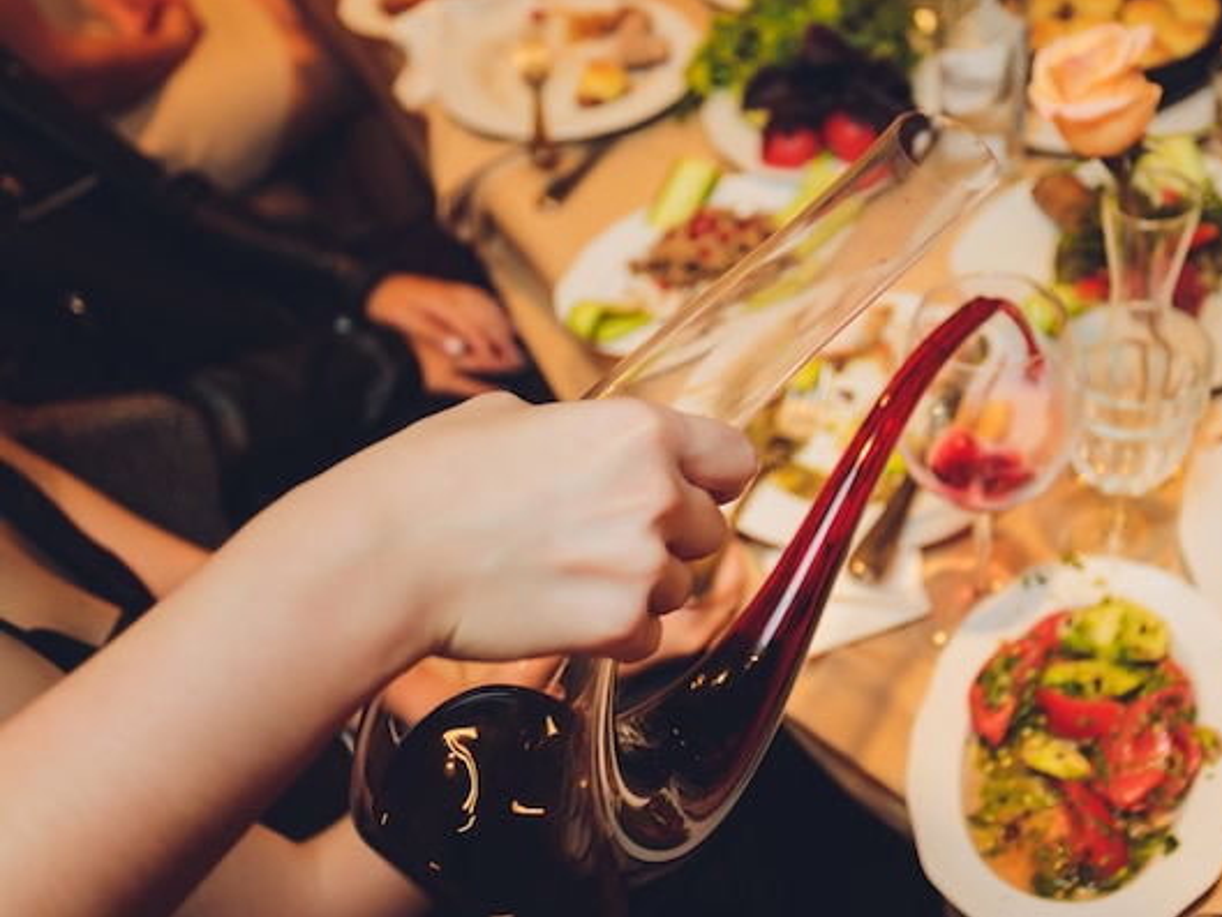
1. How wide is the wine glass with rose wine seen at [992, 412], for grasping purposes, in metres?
approximately 0.081 metres
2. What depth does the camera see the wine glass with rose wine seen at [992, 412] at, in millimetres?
approximately 901 millimetres
